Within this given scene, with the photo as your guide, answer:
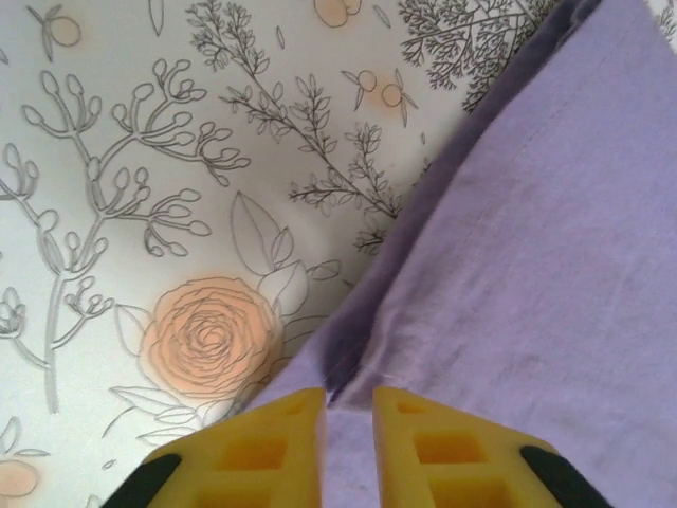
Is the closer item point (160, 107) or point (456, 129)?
point (160, 107)

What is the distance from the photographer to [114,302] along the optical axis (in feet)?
0.376

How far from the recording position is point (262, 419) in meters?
0.075

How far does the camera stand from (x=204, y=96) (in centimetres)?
11.3

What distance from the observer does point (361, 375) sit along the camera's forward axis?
0.126 m

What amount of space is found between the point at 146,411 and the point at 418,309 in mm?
88

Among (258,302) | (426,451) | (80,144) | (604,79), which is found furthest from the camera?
(604,79)

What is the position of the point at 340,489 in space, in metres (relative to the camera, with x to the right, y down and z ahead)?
(-0.001, 0.079, 0.138)

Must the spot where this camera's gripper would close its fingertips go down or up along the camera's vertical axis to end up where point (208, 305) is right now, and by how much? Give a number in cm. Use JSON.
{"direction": "up", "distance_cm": 1.9}

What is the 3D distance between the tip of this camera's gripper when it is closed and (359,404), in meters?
0.037

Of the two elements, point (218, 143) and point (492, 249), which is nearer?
point (218, 143)

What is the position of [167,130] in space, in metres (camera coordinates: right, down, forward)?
(-0.048, -0.034, 0.112)

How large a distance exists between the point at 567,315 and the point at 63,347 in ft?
0.549

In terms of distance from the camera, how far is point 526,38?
0.459 ft

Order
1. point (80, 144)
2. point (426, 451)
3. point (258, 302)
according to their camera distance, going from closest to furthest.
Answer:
point (426, 451) < point (80, 144) < point (258, 302)

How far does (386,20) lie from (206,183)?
0.073 meters

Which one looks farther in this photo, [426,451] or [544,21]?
[544,21]

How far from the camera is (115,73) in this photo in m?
0.106

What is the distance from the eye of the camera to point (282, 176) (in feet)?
0.404

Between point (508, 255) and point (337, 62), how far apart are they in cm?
8.4

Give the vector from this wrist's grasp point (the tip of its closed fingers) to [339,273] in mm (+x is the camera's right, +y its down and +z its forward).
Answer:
(-3, -28, 39)

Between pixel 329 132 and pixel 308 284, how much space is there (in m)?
0.047

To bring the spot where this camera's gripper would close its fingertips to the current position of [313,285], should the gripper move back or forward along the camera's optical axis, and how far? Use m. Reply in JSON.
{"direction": "forward", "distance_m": 0.037}

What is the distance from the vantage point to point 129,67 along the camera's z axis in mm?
107

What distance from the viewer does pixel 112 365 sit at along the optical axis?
0.384 ft

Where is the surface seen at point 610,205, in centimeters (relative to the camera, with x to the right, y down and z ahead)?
(10.3, -1.9, 15.6)
